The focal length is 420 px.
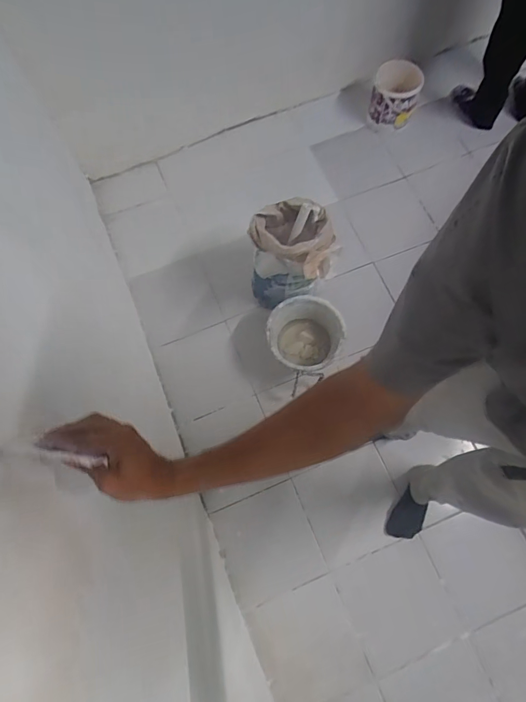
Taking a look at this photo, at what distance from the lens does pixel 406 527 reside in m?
1.357

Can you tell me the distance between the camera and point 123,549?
52.12 inches

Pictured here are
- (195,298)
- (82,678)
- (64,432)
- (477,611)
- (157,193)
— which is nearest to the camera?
(64,432)

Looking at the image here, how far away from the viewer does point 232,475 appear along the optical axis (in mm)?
465

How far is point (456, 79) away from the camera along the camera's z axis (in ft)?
5.938

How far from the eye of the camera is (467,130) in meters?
1.850

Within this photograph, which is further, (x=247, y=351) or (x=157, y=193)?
(x=157, y=193)

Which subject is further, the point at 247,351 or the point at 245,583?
the point at 247,351

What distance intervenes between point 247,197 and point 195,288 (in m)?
0.676

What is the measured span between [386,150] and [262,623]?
194.3cm

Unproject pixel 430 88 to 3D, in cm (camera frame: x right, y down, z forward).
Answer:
(72.2, -113.3, 179.4)

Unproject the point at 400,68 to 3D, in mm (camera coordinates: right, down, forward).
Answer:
(562, -1152, 1696)

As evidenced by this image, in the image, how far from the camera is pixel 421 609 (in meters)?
1.312

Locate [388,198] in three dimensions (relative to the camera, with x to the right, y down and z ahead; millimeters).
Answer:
(569, -691, 1882)

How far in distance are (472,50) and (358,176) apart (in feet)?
2.223

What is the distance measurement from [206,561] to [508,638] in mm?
965

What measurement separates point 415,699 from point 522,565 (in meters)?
0.519

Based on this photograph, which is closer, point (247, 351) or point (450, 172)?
point (247, 351)

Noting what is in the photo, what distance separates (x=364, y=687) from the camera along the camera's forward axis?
1.257 meters

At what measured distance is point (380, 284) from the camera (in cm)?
176.5

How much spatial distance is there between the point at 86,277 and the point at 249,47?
134.9cm

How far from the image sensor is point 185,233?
7.123 feet

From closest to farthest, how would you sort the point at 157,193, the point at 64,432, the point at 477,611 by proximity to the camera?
the point at 64,432 < the point at 477,611 < the point at 157,193
